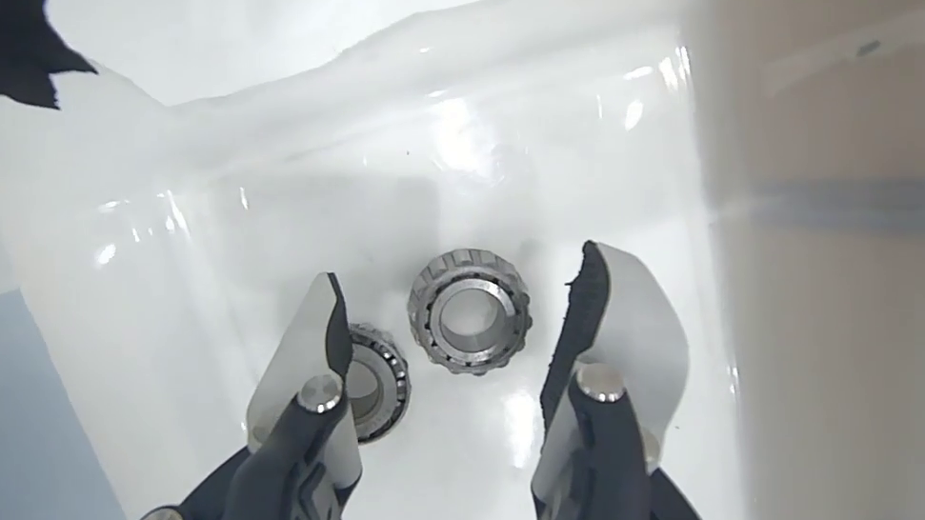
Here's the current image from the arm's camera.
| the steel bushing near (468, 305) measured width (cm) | 3.6 |
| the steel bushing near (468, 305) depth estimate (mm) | 148 |
